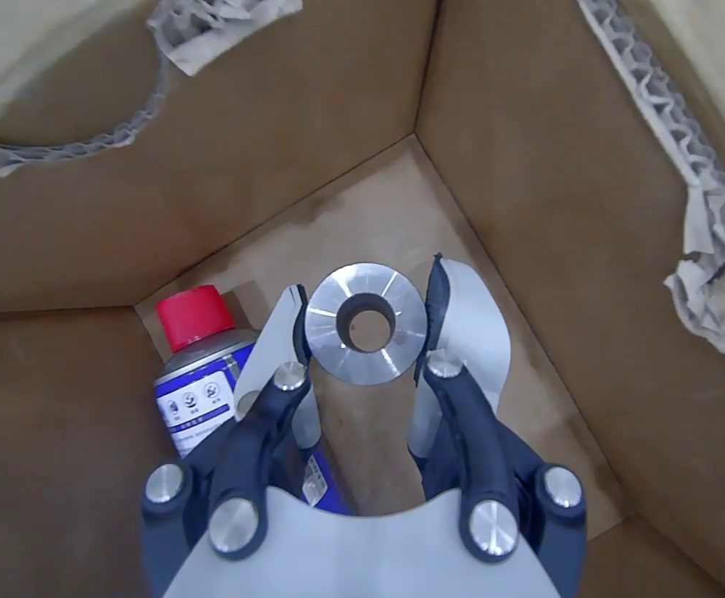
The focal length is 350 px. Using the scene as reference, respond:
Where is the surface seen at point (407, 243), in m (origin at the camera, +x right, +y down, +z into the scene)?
(0.026, -0.036, 0.218)

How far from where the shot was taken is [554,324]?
179 mm

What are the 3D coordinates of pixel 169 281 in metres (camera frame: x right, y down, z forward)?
(-0.126, -0.012, 0.226)

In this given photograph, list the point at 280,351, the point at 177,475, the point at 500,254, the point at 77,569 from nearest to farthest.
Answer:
the point at 177,475
the point at 280,351
the point at 77,569
the point at 500,254

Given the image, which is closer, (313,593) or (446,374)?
(313,593)

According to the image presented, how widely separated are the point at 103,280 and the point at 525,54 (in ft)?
0.68

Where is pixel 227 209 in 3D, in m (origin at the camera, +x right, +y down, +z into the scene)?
(-0.070, -0.046, 0.178)

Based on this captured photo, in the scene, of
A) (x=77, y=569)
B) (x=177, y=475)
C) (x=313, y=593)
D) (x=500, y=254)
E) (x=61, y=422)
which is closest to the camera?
(x=313, y=593)

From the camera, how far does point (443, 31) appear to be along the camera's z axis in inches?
4.84

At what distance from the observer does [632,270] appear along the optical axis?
10.0 centimetres

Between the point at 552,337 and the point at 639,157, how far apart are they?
0.14 metres

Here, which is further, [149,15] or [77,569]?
[77,569]

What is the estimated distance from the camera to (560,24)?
75 mm

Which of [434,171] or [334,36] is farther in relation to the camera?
[434,171]

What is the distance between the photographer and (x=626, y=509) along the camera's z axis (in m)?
0.21

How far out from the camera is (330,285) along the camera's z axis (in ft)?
0.35

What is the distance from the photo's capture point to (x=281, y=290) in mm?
225

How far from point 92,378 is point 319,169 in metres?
0.16

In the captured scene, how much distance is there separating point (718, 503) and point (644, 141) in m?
0.14

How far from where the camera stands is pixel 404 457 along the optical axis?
0.730 ft

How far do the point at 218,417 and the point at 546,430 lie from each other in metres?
0.19

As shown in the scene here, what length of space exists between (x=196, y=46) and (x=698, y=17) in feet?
0.36

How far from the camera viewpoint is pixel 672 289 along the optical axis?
0.08 meters
